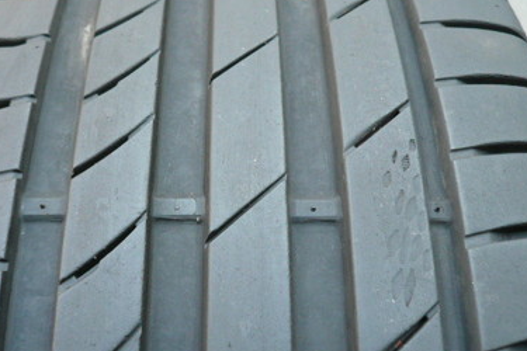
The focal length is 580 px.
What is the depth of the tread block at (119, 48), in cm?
19.1
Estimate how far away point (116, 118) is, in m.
0.17
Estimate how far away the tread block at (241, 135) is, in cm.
17.2
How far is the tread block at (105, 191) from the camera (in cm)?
16.2
